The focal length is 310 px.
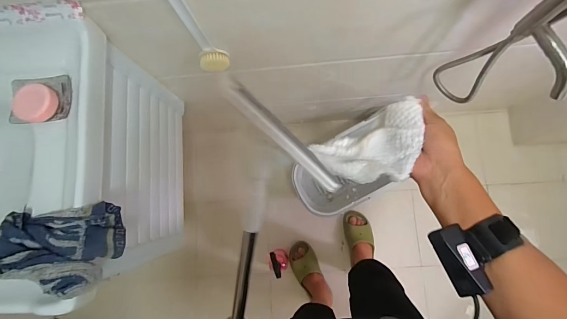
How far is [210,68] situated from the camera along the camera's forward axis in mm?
680

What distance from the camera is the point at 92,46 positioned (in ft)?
1.699

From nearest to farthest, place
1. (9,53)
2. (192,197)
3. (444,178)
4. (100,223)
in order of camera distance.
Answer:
(444,178) < (100,223) < (9,53) < (192,197)

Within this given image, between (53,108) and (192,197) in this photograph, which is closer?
(53,108)

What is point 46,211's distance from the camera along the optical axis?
528mm

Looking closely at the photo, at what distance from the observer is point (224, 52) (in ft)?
2.181

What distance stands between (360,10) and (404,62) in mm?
262

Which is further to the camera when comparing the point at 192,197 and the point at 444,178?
the point at 192,197

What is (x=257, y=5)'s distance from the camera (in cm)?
53.8

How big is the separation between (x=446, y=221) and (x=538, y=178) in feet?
4.163

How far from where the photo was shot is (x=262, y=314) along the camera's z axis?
1.218 metres

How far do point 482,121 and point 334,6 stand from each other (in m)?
1.085

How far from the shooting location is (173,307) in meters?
1.319

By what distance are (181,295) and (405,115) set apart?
127.3cm

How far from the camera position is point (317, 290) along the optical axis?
117.1 centimetres

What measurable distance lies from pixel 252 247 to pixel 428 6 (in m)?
0.519

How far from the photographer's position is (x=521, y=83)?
122.3cm

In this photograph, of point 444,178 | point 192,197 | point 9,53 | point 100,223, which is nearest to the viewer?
point 444,178

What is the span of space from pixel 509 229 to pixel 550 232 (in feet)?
4.169

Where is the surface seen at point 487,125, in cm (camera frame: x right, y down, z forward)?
(87.8, -14.7, 132.5)

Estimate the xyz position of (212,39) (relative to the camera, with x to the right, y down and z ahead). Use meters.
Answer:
(-0.145, -0.245, 0.614)

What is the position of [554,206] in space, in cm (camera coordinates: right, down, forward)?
(111.5, 19.1, 128.1)

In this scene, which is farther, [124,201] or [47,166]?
[124,201]
